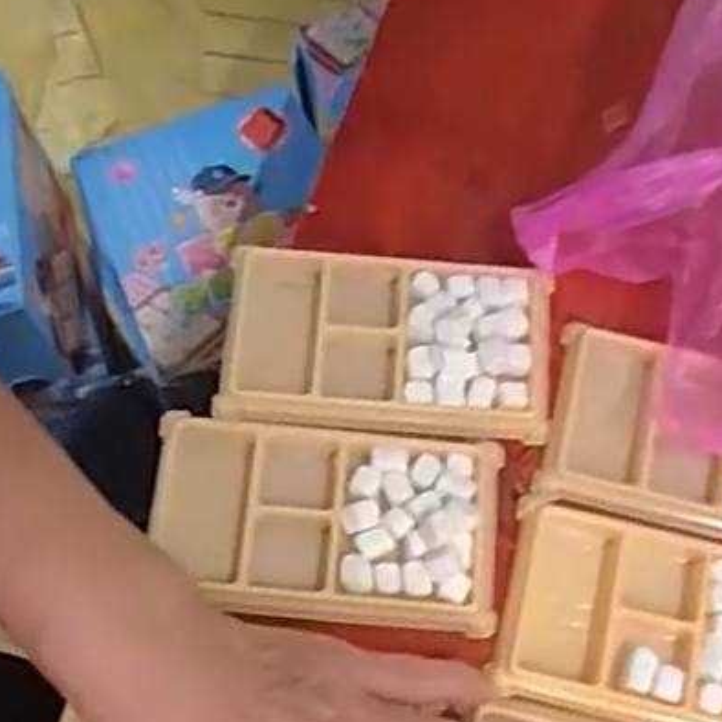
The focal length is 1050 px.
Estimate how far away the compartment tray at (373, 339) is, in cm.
43.9
